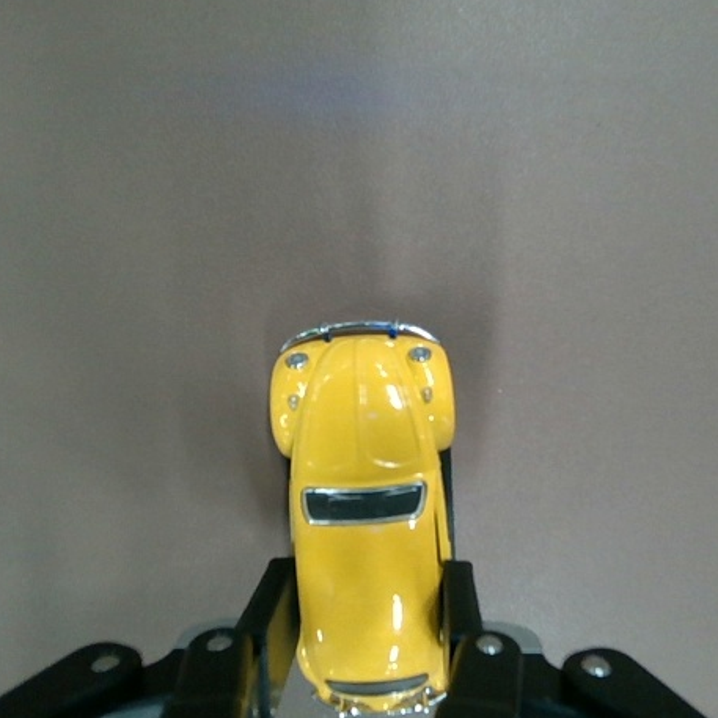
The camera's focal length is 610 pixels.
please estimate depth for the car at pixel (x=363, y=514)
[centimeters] 14.1 cm.
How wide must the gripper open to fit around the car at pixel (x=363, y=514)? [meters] 0.039 m.
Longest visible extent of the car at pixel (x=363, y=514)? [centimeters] 9.6 cm.
